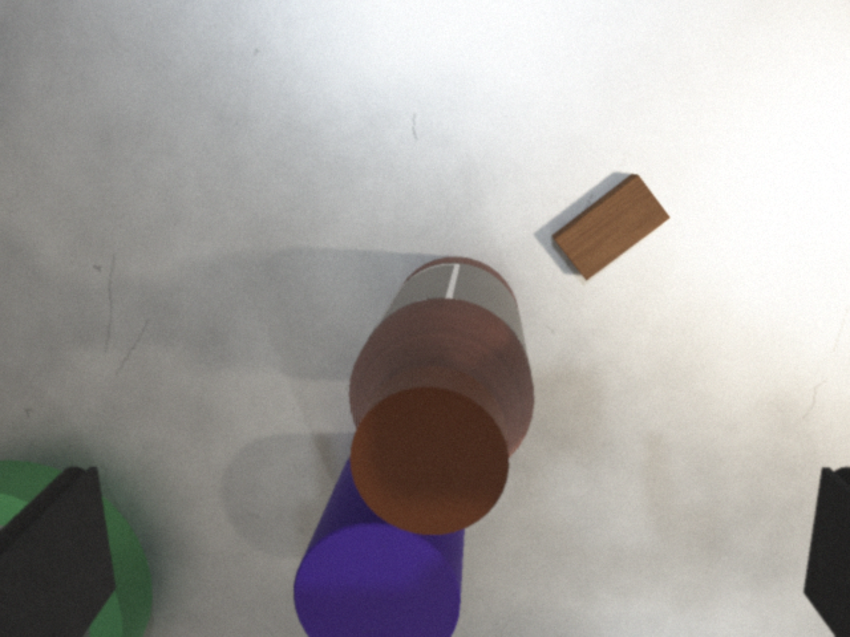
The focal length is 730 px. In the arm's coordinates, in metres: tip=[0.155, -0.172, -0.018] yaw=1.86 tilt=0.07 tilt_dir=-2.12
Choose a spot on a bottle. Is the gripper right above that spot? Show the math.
Bottle: at (441, 398)
Going straight down, the gripper lands at: (460, 452)
Error right in the image ≈ -0.004 m
Error up in the image ≈ 0.011 m
Image right, in the arm's axes = (cos(yaw), sin(yaw)) = (cos(1.86), sin(1.86)) = (-0.285, 0.958)
Image up, in the arm's axes = (-sin(yaw), cos(yaw)) = (-0.958, -0.285)
Move = error right × image right + error up × image up = -0.004 × (-0.285, 0.958) + 0.011 × (-0.958, -0.285) = (-0.009, -0.007) m
Target = tip + move = (0.155, -0.172) + (-0.009, -0.007) = (0.146, -0.179) m
Length of the move = √((-0.009)² + (-0.007)²) = 0.011 m
Lined up (within 0.02 m)? 0.011 < 0.02, so yes
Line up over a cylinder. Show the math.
Cylinder: at (376, 575)
Going straight down, the gripper lands at: (460, 452)
Error right in the image ≈ -0.025 m
Error up in the image ≈ -0.059 m
Image right, in the arm's axes = (cos(yaw), sin(yaw)) = (cos(1.86), sin(1.86)) = (-0.285, 0.958)
Image up, in the arm's axes = (-sin(yaw), cos(yaw)) = (-0.958, -0.285)
Move = error right × image right + error up × image up = -0.025 × (-0.285, 0.958) + (-0.059) × (-0.958, -0.285) = (0.064, -0.007) m
Target = tip + move = (0.155, -0.172) + (0.064, -0.007) = (0.219, -0.179) m
Length of the move = √(0.064² + (-0.007)²) = 0.064 m
Lined up before the move (within 0.02 m)? 0.064 ≥ 0.02, so no
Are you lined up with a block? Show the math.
Block: at (611, 226)
Going straight down, the gripper lands at: (460, 452)
Error right in the image ≈ 0.044 m
Error up in the image ≈ 0.031 m
Image right, in the arm's axes = (cos(yaw), sin(yaw)) = (cos(1.86), sin(1.86)) = (-0.285, 0.958)
Image up, in the arm's axes = (-sin(yaw), cos(yaw)) = (-0.958, -0.285)
Move = error right × image right + error up × image up = 0.044 × (-0.285, 0.958) + 0.031 × (-0.958, -0.285) = (-0.042, 0.033) m
Target = tip + move = (0.155, -0.172) + (-0.042, 0.033) = (0.113, -0.139) m
Length of the move = √((-0.042)² + 0.033²) = 0.053 m
Lined up (within 0.02 m)? 0.053 ≥ 0.02, so no
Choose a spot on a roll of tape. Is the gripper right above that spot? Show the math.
Roll of tape: at (124, 543)
Going straight down, the gripper lands at: (460, 452)
Error right in the image ≈ -0.130 m
Error up in the image ≈ -0.087 m
Image right, in the arm's axes = (cos(yaw), sin(yaw)) = (cos(1.86), sin(1.86)) = (-0.285, 0.958)
Image up, in the arm's axes = (-sin(yaw), cos(yaw)) = (-0.958, -0.285)
Move = error right × image right + error up × image up = -0.130 × (-0.285, 0.958) + (-0.087) × (-0.958, -0.285) = (0.120, -0.100) m
Target = tip + move = (0.155, -0.172) + (0.120, -0.100) = (0.275, -0.272) m
Length of the move = √(0.120² + (-0.100)²) = 0.156 m
Lined up (within 0.02 m)? 0.156 ≥ 0.02, so no
